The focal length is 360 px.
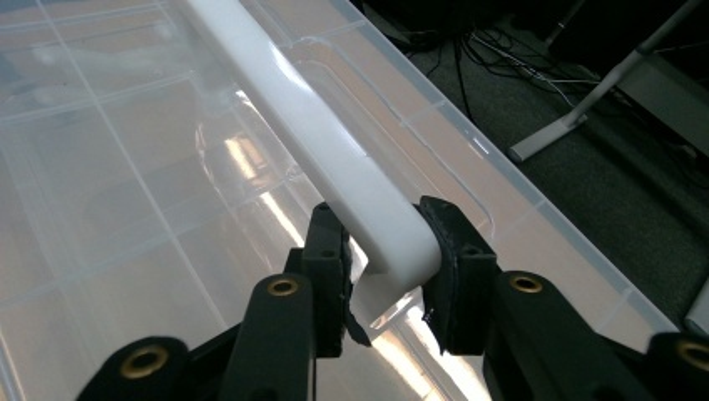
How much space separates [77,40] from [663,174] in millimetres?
1942

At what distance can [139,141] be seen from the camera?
0.321 meters

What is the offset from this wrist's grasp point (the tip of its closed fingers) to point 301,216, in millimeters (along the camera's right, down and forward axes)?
(-54, 7, 203)

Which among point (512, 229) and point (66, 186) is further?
point (512, 229)

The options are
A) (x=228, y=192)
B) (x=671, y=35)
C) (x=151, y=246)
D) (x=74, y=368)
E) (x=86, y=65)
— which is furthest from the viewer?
(x=671, y=35)

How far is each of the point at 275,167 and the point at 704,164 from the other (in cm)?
198.6

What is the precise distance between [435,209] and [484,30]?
1951mm

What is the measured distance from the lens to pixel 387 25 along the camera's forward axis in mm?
1608

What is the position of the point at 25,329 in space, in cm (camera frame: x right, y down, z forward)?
(-21.5, 8.5, 23.8)

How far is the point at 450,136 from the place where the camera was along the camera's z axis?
40.3cm

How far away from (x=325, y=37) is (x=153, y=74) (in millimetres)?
201

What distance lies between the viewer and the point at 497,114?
1480 mm

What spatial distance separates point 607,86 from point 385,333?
1.456 meters

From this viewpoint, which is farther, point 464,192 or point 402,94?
point 402,94

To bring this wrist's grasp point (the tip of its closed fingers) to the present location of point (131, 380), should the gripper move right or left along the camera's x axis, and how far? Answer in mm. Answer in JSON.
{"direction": "left", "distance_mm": 40}

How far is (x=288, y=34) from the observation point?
434 millimetres

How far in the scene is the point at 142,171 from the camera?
0.309 m

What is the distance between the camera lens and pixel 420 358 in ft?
0.926

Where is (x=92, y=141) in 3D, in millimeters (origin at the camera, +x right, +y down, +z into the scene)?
(-226, -52, 313)

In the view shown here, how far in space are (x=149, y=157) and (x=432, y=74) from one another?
139.7 cm

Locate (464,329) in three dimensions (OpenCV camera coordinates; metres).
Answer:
(0.024, 0.028, 0.078)

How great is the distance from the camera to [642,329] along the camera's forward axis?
1.101 feet

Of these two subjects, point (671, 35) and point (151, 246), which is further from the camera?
point (671, 35)

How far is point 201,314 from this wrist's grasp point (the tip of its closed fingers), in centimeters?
20.8

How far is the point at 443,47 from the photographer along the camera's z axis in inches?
63.99

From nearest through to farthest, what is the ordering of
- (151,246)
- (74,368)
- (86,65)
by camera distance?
1. (74,368)
2. (151,246)
3. (86,65)

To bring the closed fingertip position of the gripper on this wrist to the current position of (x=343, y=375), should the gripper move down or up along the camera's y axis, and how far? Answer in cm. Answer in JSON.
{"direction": "down", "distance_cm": 12.1}
